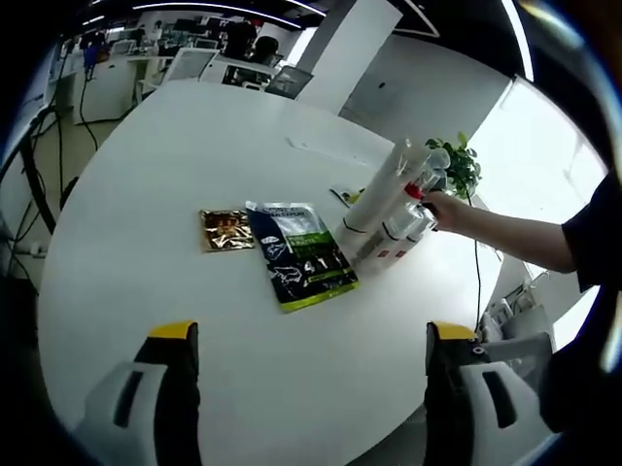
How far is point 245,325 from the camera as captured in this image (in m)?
0.173

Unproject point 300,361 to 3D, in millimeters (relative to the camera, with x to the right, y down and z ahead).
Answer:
(-14, 126, 172)

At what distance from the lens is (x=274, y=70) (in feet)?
6.904

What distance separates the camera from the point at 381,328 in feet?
0.782

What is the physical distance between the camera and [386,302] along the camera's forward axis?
0.896 ft

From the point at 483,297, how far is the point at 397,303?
0.455 meters

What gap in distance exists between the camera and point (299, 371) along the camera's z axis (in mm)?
164

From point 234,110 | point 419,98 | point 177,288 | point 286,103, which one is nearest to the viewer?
point 177,288

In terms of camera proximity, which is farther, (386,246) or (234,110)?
(234,110)

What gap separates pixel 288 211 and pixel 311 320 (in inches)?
6.42

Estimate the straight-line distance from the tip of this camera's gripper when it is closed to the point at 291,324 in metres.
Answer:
0.086

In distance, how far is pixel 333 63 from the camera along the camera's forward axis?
2.041m

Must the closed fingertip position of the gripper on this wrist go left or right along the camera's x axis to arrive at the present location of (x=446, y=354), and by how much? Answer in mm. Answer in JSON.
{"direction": "right", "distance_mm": 60}

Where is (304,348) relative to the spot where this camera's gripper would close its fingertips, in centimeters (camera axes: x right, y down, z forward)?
(-0.8, 6.5, 5.9)

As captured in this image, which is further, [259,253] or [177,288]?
[259,253]

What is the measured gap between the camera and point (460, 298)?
38.0 cm

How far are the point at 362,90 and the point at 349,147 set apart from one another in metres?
3.267

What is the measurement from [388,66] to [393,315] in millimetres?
3869

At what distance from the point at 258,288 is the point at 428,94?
324.0cm

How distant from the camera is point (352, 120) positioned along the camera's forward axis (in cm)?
323.2

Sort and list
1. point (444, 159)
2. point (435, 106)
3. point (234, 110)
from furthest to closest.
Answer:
point (435, 106) → point (234, 110) → point (444, 159)

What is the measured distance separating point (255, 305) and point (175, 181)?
0.213 metres

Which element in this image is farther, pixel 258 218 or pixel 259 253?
pixel 258 218

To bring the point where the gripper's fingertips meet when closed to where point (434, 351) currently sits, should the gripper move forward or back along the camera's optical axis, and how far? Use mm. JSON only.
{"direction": "back", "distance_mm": 53}

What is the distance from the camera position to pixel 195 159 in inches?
11.43

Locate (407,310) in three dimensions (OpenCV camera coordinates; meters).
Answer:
(0.145, 0.121, 0.281)

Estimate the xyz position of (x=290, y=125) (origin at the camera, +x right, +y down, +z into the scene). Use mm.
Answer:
(-77, -335, 576)
